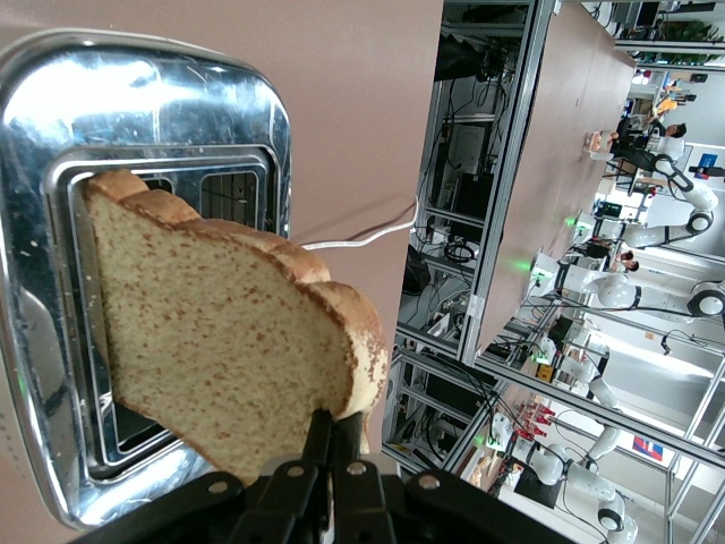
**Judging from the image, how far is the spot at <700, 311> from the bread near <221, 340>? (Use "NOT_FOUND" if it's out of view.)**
About 195.8 cm

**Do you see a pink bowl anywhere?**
No

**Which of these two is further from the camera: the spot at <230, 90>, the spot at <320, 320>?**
The spot at <230, 90>

